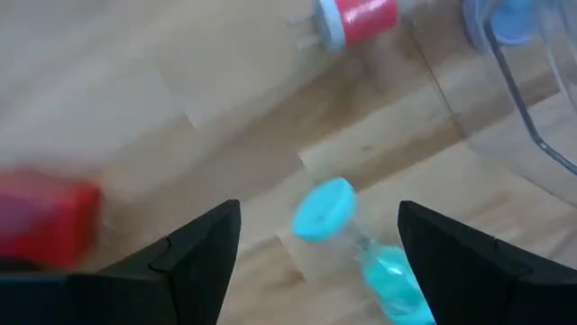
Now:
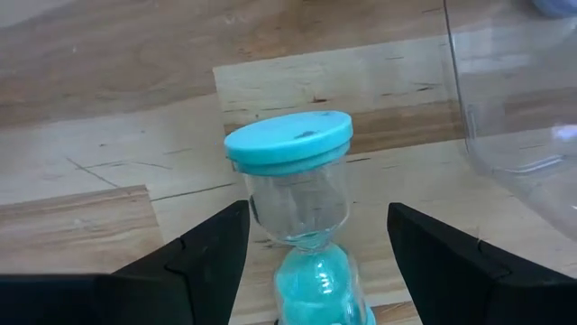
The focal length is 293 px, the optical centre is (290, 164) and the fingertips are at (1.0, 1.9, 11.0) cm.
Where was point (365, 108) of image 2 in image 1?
[397, 143]
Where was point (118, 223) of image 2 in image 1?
[266, 262]
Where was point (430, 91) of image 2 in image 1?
[437, 116]
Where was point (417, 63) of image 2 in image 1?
[422, 104]
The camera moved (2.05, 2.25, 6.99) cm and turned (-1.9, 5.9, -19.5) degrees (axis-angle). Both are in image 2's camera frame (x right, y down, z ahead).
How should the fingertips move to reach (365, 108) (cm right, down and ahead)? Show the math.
Match in image 1: (397, 143)
Lens distortion: small
Corrected for the turn = (397, 143) rotated by (1.9, -5.9, 19.5) degrees = (367, 165)
Parallax in y = 165 - 108 = 57 px
Pixels from centre = 165 - 164 = 1 px
Depth = (focal length * move down - pixels from centre * move ahead) / parallax = (293 * 2.25 - 1 * 6.99) / 57 = (659.25 - 6.99) / 57 = 652.26 / 57 = 11.4 cm
Right of the camera = (x - centre x) * depth / focal length = (365 - 290) * 11.4 / 293 = 2.9 cm
Down from the camera = (y - centre y) * depth / focal length = (108 - 164) * 11.4 / 293 = -2.2 cm
From the fingertips = (right, down, depth) - fingertips = (2.9, -2.2, 11.4) - (1.0, 1.9, 11.0) = (1.9, -4.1, 0.4) cm
Between the fingers? no
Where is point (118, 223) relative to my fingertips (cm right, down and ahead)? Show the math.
Match in image 1: (266, 262)
Lens distortion: small
Corrected for the turn = (266, 262) rotated by (1.9, -5.9, 19.5) degrees = (206, 234)
Parallax in x = 206 - 118 = 88 px
Pixels from centre = 206 - 290 = -84 px
Depth = (focal length * move right - pixels from centre * move ahead) / parallax = (293 * 2.05 - (-84) * 6.99) / 88 = (600.65 - (-587.16)) / 88 = 1187.81 / 88 = 13.5 cm
Right of the camera = (x - centre x) * depth / focal length = (118 - 290) * 13.5 / 293 = -7.9 cm
Down from the camera = (y - centre y) * depth / focal length = (223 - 164) * 13.5 / 293 = 2.7 cm
From the fingertips = (right, down, depth) - fingertips = (-7.9, 2.7, 13.5) - (1.0, 1.9, 11.0) = (-8.9, 0.8, 2.5) cm
Between the fingers? no
